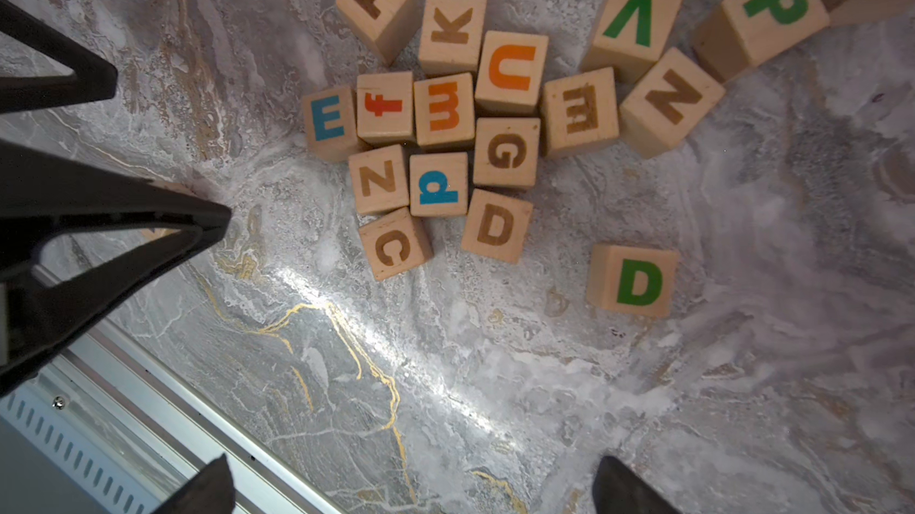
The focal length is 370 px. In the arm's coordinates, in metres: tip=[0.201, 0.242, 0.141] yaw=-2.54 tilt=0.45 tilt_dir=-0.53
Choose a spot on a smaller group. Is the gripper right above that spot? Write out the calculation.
Smaller group: pixel (514, 118)
Where the gripper would land: (452, 346)
Error right in the picture ~ 0.031 m
Error up in the picture ~ 0.114 m
Picture right, in the arm's axes = (cos(yaw), sin(yaw)) = (cos(-2.54), sin(-2.54)) = (-0.824, -0.566)
Picture up, in the arm's axes = (-sin(yaw), cos(yaw)) = (0.566, -0.824)
Move = error right * picture right + error up * picture up = 0.031 * (-0.824, -0.566) + 0.114 * (0.566, -0.824) = (0.039, -0.111) m
New position = tip + move = (0.201, 0.242) + (0.039, -0.111) = (0.240, 0.131) m
Distance to move = sqrt(0.039**2 + (-0.111)**2) = 0.118 m
Lined up (within 0.02 m)? 0.118 >= 0.02, so no
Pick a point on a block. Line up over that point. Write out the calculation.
Block: pixel (773, 14)
Where the gripper would land: (452, 346)
Error right in the picture ~ 0.133 m
Error up in the picture ~ 0.146 m
Picture right, in the arm's axes = (cos(yaw), sin(yaw)) = (cos(-2.54), sin(-2.54)) = (-0.824, -0.566)
Picture up, in the arm's axes = (-sin(yaw), cos(yaw)) = (0.566, -0.824)
Move = error right * picture right + error up * picture up = 0.133 * (-0.824, -0.566) + 0.146 * (0.566, -0.824) = (-0.027, -0.196) m
New position = tip + move = (0.201, 0.242) + (-0.027, -0.196) = (0.174, 0.046) m
Distance to move = sqrt((-0.027)**2 + (-0.196)**2) = 0.198 m
Lined up already (within 0.02 m)? 0.198 >= 0.02, so no
